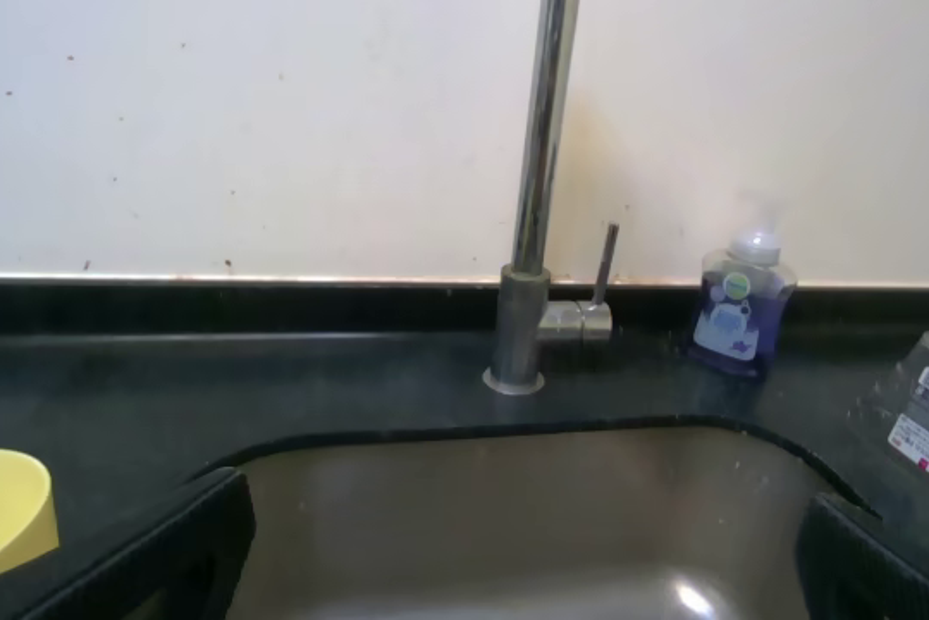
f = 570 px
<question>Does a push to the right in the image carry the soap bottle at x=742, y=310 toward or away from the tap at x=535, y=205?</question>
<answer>Away from</answer>
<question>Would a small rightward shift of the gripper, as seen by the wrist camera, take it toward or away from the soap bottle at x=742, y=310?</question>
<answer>Toward</answer>
